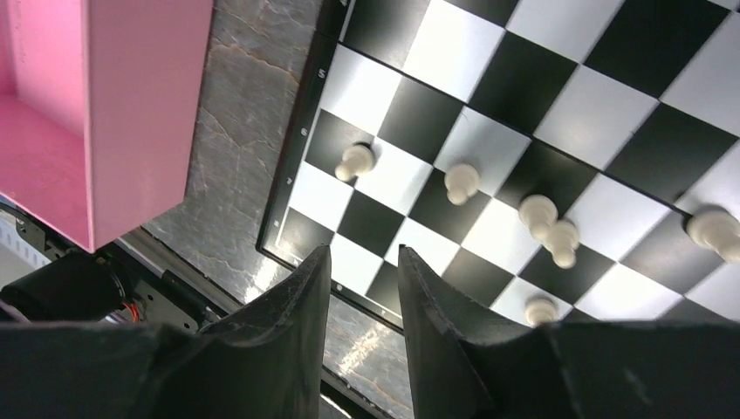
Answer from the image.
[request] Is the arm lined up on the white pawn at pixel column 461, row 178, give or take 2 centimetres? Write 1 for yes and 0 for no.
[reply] 0
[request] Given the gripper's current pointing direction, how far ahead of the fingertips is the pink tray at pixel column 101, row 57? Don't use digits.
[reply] seven centimetres
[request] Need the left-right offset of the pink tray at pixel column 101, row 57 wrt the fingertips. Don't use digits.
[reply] eleven centimetres to the left
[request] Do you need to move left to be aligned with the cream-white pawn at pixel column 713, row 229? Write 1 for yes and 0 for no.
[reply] 0
